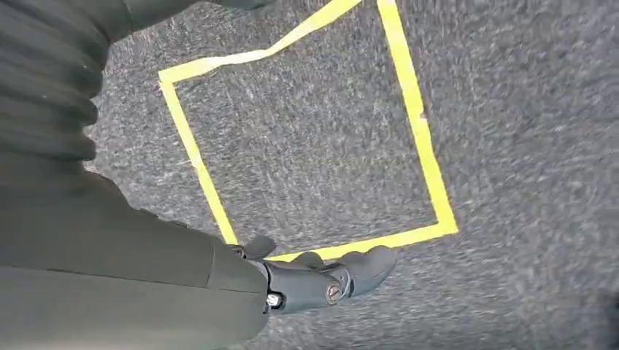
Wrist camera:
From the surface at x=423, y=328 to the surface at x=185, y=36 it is 99 cm.
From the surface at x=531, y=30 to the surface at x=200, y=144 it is 79 cm.
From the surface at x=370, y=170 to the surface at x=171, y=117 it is 54 cm.
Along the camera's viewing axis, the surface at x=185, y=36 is 76 cm out.
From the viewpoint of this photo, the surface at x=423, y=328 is 88 cm away.
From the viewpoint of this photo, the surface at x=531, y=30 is 61 cm away.
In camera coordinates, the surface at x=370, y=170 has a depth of 77 cm.
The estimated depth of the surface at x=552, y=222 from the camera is 72 cm.
